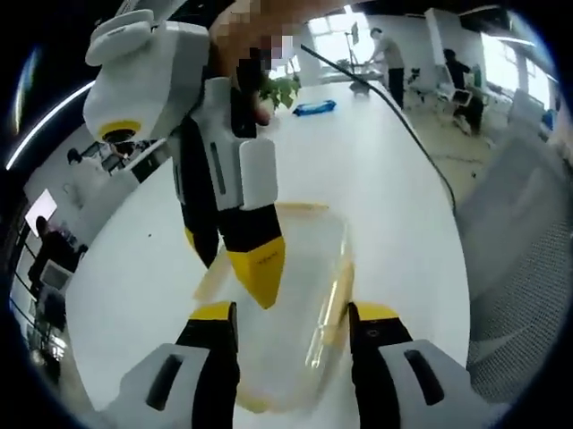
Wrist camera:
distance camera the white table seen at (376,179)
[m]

about 0.303 m

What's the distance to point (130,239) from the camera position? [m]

about 0.396 m

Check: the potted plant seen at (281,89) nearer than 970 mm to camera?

yes

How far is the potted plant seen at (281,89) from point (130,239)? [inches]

about 30.5 in

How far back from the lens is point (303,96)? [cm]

about 113.6 cm

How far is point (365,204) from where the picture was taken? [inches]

about 10.6 in

